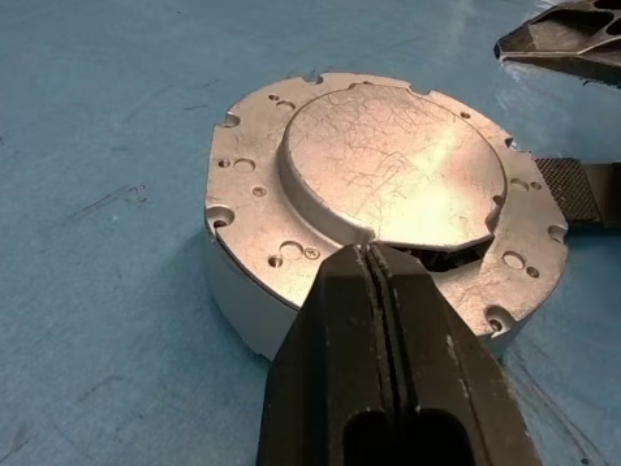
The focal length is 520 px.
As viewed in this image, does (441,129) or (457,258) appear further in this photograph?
(441,129)

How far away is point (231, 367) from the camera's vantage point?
0.419ft

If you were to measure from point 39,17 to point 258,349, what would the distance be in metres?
0.218

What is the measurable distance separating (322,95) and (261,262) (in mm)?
54

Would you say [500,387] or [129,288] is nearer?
[500,387]

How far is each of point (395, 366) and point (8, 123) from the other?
7.05 inches

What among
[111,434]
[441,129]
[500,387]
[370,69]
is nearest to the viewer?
[500,387]

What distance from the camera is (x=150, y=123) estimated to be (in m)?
0.197

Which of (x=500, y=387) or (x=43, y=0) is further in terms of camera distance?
(x=43, y=0)

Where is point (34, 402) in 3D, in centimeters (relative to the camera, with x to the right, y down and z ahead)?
(-6.1, 3.8, 11.5)

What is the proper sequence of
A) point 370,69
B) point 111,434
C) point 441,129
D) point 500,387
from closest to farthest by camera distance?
point 500,387, point 111,434, point 441,129, point 370,69

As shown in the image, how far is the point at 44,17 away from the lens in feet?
0.819

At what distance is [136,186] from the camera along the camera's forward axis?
0.171m

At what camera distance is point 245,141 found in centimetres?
12.9

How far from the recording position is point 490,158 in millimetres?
129

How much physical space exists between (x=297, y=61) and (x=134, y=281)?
15.1 cm

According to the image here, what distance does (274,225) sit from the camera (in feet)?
0.378

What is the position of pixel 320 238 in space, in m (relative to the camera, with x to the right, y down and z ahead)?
(0.002, 0.001, 0.115)

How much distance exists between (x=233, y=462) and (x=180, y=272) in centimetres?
5.6

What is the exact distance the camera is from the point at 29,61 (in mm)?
218

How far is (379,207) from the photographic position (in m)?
0.113

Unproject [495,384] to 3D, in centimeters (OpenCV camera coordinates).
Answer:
(2.3, 1.9, 6.5)

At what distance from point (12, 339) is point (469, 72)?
0.238m
